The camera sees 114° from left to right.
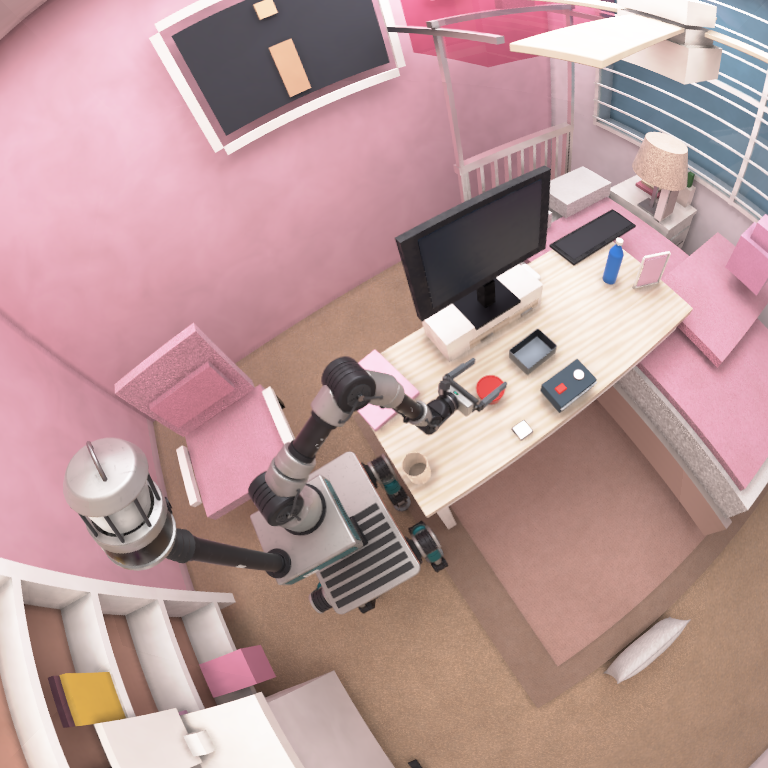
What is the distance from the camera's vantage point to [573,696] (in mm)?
1325

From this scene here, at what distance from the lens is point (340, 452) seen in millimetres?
2300

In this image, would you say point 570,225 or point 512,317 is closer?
point 512,317

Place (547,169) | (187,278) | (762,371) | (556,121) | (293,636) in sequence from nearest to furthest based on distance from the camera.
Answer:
(547,169) → (762,371) → (293,636) → (187,278) → (556,121)

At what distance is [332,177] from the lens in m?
2.137

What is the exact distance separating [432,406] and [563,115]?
2.805 meters

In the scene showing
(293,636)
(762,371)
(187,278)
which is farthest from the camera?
(187,278)

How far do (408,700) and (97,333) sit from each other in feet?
9.257

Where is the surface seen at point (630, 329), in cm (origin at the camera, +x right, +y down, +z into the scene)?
(101.0, -22.3, 135.4)

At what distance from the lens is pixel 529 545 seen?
176.5 centimetres

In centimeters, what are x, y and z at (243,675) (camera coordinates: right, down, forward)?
(-62.6, 129.8, 130.2)

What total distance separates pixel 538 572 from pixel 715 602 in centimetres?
110.9

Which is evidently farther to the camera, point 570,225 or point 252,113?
point 570,225

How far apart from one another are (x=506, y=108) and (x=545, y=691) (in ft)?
11.973

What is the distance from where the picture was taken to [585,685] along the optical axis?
1.337 meters

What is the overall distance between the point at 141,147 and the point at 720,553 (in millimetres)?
3744

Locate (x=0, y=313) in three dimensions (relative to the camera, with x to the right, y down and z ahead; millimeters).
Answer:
(-2296, -422, 1474)

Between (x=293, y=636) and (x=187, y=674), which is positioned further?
(x=293, y=636)

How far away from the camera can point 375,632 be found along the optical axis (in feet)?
5.729

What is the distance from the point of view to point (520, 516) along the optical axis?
184.9cm

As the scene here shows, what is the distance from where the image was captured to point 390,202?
2485 mm

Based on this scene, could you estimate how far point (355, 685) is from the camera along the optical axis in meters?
1.615

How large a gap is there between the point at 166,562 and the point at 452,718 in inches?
74.41
